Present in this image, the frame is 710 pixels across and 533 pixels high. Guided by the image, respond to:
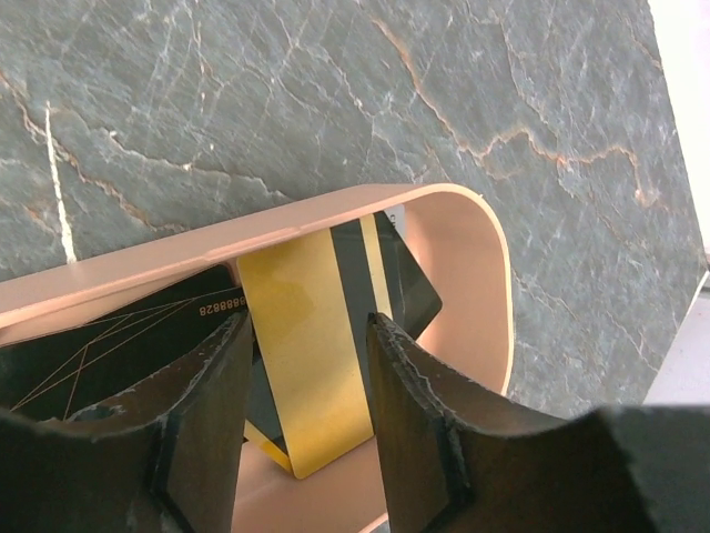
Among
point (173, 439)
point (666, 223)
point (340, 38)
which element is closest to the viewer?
point (173, 439)

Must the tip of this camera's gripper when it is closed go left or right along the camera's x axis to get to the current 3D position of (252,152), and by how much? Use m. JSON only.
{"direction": "left", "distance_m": 0.019}

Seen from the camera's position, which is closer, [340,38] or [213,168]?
[213,168]

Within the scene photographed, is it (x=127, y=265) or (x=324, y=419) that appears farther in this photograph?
(x=324, y=419)

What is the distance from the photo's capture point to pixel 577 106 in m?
0.266

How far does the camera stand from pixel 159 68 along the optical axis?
0.132 m

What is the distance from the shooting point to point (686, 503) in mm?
32

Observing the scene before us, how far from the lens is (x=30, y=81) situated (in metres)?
0.113

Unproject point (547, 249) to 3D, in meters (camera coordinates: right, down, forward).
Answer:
(0.104, -0.009, 0.269)

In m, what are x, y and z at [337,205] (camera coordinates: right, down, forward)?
(-0.005, -0.018, 0.144)

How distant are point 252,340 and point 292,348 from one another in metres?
0.027

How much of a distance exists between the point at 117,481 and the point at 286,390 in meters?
0.109

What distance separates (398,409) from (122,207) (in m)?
0.095

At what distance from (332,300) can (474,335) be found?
0.228ft

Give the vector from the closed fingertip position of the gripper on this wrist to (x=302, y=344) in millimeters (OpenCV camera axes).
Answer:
(-3, 8, 7)

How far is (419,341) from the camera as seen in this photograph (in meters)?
0.210

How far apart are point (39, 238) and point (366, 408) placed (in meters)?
0.121

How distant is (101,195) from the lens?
0.417 ft

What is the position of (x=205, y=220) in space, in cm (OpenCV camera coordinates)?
(-4.7, -1.4, 14.7)

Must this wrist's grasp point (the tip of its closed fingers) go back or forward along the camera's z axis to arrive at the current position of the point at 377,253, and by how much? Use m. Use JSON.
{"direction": "forward", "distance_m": 0.018}

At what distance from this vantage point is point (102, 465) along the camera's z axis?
45 mm

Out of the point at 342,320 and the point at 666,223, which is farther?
the point at 666,223

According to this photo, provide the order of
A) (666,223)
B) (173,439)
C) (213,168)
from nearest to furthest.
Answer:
(173,439), (213,168), (666,223)

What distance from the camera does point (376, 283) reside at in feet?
0.554

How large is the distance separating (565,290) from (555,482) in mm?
268

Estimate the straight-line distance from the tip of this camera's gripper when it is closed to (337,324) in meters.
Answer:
0.016

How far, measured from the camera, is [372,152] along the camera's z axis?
0.184 m
